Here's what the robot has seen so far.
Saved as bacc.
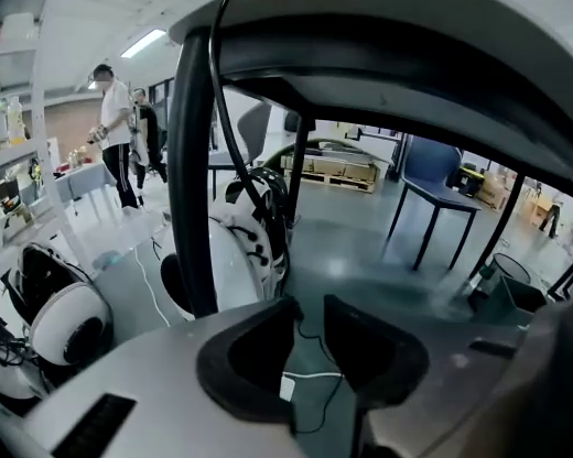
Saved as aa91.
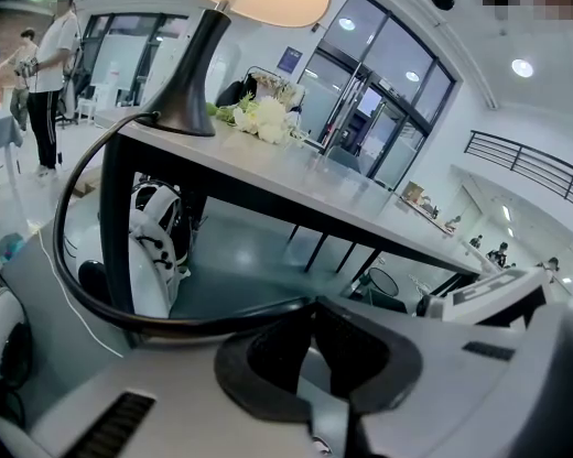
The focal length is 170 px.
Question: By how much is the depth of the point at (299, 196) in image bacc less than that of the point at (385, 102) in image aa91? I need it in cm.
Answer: 111.0

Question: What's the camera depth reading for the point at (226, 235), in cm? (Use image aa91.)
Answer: 112.6

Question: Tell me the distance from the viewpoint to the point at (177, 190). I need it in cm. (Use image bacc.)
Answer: 16.1

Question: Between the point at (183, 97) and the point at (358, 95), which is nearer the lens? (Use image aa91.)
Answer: point at (183, 97)

